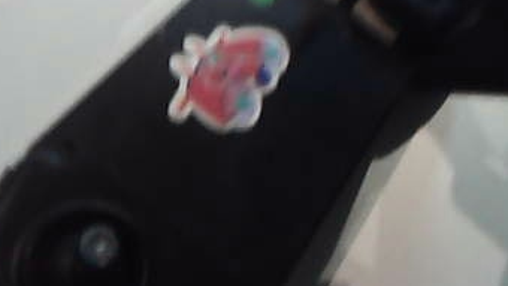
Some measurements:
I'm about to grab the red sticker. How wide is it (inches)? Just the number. 1.4
